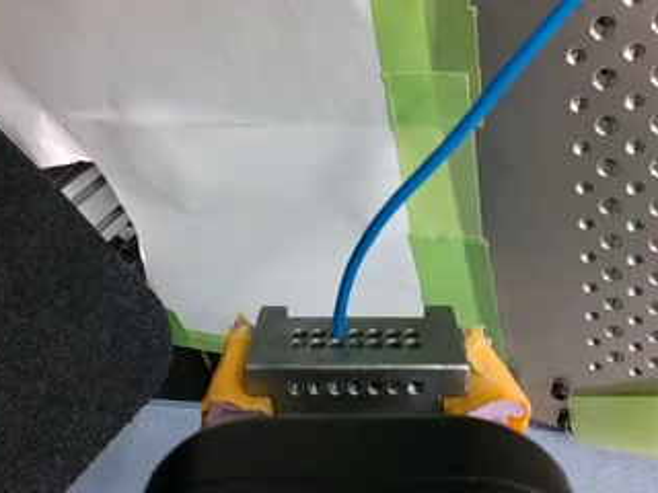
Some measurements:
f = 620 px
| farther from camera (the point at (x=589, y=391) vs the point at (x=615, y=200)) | The point at (x=589, y=391) |
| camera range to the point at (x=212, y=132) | 36.7 centimetres |
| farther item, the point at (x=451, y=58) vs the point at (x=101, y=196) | The point at (x=101, y=196) |
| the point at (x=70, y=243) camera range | 47.6 centimetres |
